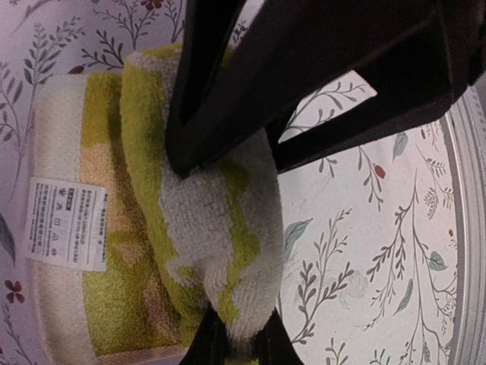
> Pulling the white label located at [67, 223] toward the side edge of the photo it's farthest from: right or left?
right
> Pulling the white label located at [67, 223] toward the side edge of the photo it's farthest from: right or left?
right
